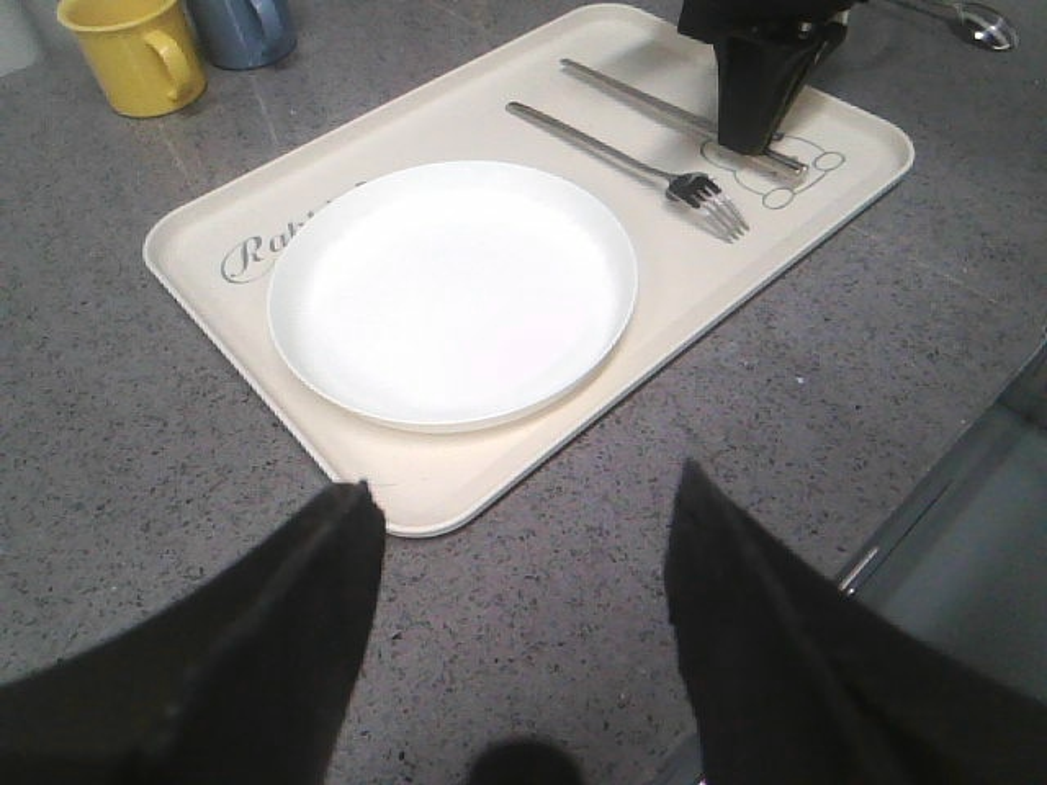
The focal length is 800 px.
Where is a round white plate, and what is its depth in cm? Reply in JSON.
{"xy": [452, 293], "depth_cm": 41.4}
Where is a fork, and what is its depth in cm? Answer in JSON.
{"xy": [692, 188], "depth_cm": 44.4}
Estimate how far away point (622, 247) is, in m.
0.410
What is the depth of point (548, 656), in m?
0.298
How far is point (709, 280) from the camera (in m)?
0.415
